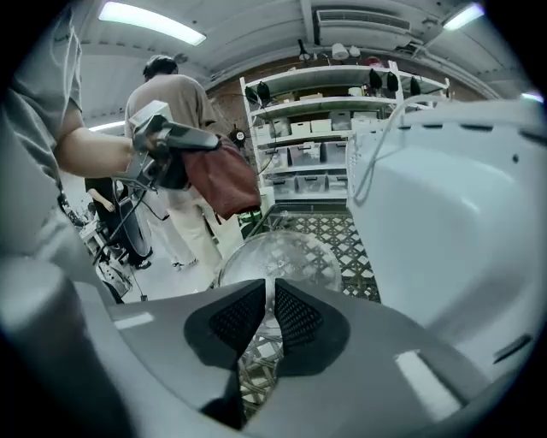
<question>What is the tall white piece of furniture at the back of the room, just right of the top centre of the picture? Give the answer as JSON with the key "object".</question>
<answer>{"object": "shelving unit"}</answer>
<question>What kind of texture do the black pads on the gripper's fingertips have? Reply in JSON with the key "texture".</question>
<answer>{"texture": "bumpy, with rows of small raised dots"}</answer>
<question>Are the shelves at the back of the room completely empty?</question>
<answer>No, they hold things.</answer>
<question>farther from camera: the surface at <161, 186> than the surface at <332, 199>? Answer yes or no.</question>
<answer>No.</answer>
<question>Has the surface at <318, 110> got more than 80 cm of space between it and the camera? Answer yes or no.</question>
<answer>Yes.</answer>
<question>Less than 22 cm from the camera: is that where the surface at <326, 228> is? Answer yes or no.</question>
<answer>No.</answer>
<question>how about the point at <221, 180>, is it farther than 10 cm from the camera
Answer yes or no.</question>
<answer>Yes.</answer>
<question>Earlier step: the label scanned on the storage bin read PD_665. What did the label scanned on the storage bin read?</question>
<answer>The label on the storage bin read PD_665.</answer>
